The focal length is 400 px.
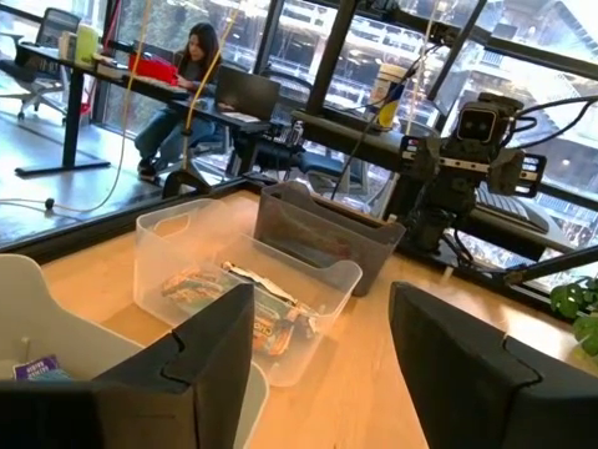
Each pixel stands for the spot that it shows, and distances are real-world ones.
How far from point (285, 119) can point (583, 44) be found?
201.6 cm

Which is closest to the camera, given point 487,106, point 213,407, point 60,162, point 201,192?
point 213,407

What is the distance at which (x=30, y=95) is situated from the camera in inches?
127.14

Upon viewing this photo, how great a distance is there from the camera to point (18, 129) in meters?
3.05

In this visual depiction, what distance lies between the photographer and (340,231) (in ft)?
1.72

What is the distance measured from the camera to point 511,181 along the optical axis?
1.781 feet

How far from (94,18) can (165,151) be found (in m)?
1.36

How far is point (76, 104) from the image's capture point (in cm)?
251.3

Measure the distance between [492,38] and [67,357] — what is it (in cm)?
331.1

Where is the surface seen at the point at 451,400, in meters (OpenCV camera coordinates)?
(0.028, 0.032, 0.075)

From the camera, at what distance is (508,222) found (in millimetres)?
958

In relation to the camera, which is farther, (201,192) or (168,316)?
(201,192)

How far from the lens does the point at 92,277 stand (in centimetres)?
37.7

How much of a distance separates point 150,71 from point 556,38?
8.572 feet

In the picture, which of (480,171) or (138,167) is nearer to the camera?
(480,171)

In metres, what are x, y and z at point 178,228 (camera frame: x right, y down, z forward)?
(-0.138, 0.005, 0.453)

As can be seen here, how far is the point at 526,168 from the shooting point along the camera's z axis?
550 millimetres

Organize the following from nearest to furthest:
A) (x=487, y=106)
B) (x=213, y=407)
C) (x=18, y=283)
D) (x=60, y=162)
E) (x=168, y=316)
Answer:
(x=213, y=407), (x=18, y=283), (x=168, y=316), (x=487, y=106), (x=60, y=162)

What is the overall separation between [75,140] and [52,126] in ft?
3.37

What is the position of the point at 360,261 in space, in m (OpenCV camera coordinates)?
(0.078, 0.047, 0.525)

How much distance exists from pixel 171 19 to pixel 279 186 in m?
3.00

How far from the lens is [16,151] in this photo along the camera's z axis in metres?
2.63

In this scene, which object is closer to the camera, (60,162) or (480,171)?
(480,171)
